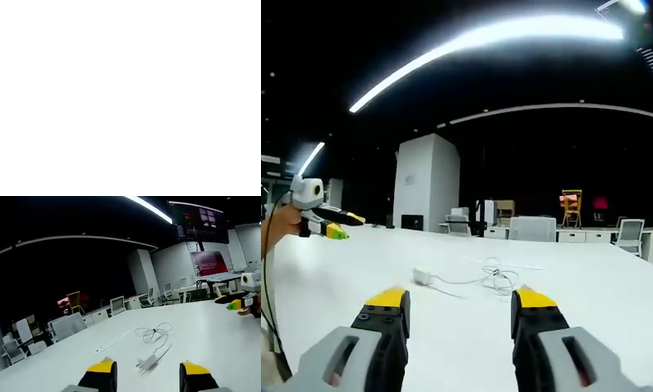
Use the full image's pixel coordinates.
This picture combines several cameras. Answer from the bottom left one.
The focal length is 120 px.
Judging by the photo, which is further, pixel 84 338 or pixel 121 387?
pixel 84 338

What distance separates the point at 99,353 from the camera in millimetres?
433

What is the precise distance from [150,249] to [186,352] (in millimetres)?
5013

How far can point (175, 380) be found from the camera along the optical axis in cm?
18.0

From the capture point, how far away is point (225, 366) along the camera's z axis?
0.481ft

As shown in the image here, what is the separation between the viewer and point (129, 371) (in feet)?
0.875

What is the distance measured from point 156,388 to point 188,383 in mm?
179

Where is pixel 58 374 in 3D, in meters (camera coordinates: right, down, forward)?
(-0.305, 0.299, 0.309)

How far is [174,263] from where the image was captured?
449.7 centimetres

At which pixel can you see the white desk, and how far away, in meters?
(219, 337), 0.259 meters

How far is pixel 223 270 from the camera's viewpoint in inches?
29.71

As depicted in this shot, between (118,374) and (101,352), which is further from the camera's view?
(101,352)

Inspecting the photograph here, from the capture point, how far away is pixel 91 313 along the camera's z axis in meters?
2.700

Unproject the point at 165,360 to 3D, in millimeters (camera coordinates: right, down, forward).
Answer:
(93, 181, 265)

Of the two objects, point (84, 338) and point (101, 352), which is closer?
point (101, 352)

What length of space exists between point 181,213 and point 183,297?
6.421ft

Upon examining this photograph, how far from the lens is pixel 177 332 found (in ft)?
1.345

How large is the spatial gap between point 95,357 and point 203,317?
0.519m
